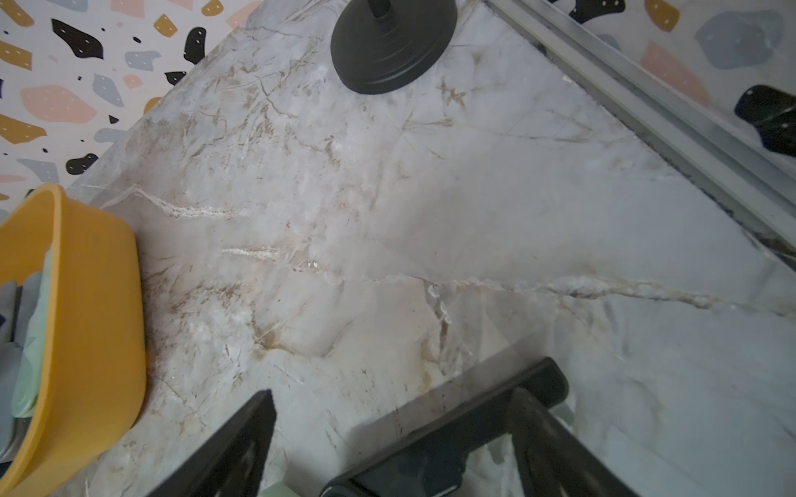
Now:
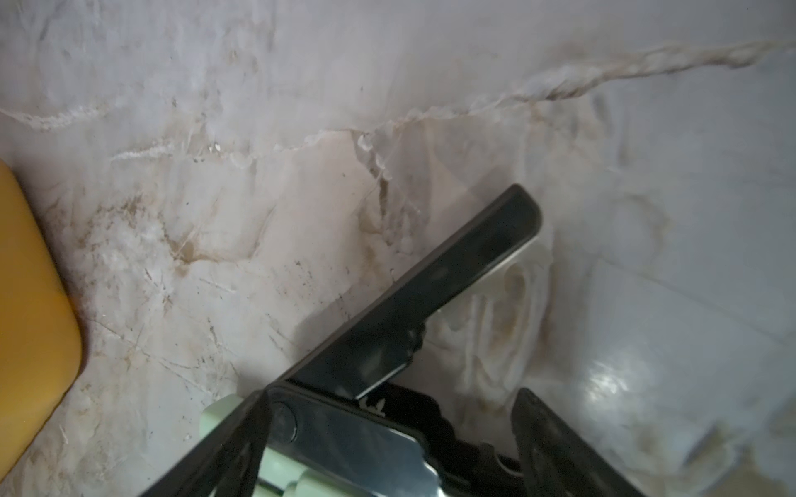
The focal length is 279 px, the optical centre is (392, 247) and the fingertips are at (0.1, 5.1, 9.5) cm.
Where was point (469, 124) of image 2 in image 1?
[513, 298]
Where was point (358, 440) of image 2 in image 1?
out of view
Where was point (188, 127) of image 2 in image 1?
[295, 244]
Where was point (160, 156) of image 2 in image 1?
[265, 258]
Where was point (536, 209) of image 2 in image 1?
[564, 380]
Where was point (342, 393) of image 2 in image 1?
out of view
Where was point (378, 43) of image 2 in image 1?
[452, 226]
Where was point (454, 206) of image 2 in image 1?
[498, 355]
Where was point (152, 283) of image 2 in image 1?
[228, 359]
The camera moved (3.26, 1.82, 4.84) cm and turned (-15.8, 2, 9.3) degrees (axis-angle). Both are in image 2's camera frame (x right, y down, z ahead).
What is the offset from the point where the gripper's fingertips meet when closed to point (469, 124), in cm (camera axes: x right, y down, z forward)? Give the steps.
Match in image 1: (513, 298)
Lens distortion: small, but non-square pixels can throw off triangulation
Depth ~ 11.3 cm
Right of the camera ~ 3.1 cm
Down from the camera ~ -4.6 cm
Offset = (right, down, depth) - fingertips = (3.1, -4.6, 11.3) - (0.1, 5.1, 9.5) = (3.0, -9.7, 1.8) cm
Between the fingers? no
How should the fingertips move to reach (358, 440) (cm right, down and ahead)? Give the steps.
Match in image 1: out of view, so can't triangulate
Depth ~ 10.5 cm
Right of the camera ~ -1.3 cm
Down from the camera ~ 6.8 cm
Offset = (right, down, depth) - fingertips = (-1.3, 6.8, 10.5) - (0.1, 5.1, 9.5) = (-1.4, 1.7, 1.0) cm
Between the fingers? no
